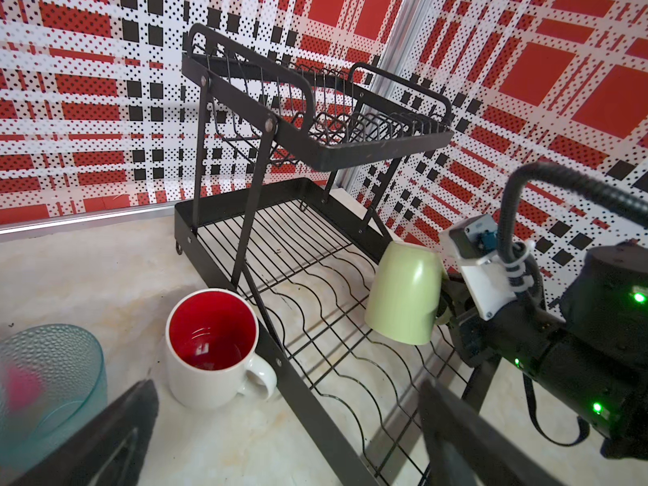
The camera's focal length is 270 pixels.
Is the white red-lined mug at (x=212, y=349) positioned right of where the gripper is?
Answer:
no
Straight-line distance from the fingertips of the gripper to the dish rack at (x=312, y=269): greater than 720 millimetres?
Answer:
no
Judging by the picture, is the gripper right of the pale-green mug at (x=403, y=295) or left of it?
Answer:
left
To bring the dish rack at (x=312, y=269) over to the white red-lined mug at (x=212, y=349), does the robot need to move it down or up in the image?
Answer:
down
Which is it for the white red-lined mug at (x=212, y=349) to reach the dish rack at (x=312, y=269): farther from the camera, or closer to it?
Answer:
farther
